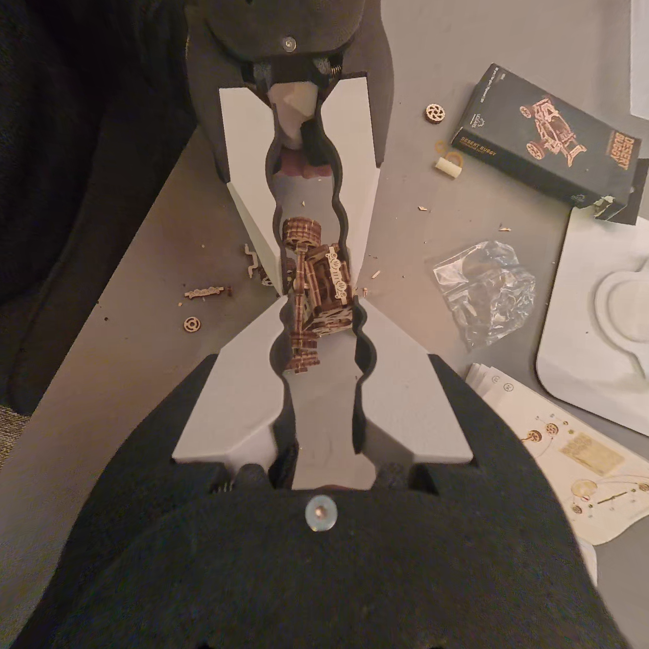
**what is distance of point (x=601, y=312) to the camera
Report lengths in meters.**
Approximately 0.271 meters.

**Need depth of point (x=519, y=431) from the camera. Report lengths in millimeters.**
Depth: 217 millimeters.

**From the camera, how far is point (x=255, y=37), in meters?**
Around 0.121 meters.

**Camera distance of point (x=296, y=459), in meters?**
I'd say 0.226 meters.

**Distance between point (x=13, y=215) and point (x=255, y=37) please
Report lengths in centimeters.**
About 21.2 centimeters, straight-line.

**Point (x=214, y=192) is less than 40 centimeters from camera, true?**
yep

